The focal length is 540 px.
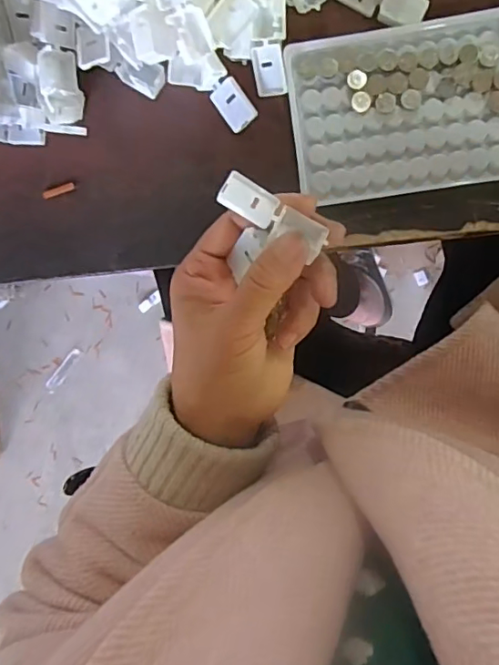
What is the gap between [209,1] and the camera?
29.1cm

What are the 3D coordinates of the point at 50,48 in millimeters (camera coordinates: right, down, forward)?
(-116, -167, 324)

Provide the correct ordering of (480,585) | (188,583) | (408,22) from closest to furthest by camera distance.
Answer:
(480,585)
(188,583)
(408,22)

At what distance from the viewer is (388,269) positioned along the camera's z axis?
1.016 meters

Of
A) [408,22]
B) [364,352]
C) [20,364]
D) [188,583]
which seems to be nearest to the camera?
[188,583]

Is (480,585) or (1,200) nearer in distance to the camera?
(480,585)

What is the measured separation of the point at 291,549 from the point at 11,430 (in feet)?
3.688

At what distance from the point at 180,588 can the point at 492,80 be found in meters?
0.308

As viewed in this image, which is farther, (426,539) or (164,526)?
(164,526)

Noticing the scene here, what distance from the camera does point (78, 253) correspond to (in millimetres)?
372

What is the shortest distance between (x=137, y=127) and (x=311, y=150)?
0.112 m

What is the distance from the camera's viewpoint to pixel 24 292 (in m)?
1.159

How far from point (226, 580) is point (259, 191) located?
6.94 inches

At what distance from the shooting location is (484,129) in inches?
11.87

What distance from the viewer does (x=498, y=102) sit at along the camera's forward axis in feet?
0.968

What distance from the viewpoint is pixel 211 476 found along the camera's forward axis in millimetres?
302

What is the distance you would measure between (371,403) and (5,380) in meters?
1.021

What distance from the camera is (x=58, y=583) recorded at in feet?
1.128

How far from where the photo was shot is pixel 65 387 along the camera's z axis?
3.937ft

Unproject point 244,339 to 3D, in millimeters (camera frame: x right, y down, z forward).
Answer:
(-2, 3, 260)

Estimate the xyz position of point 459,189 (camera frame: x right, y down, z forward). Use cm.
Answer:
(12.7, -8.6, 31.5)

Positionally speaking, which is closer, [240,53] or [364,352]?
[240,53]
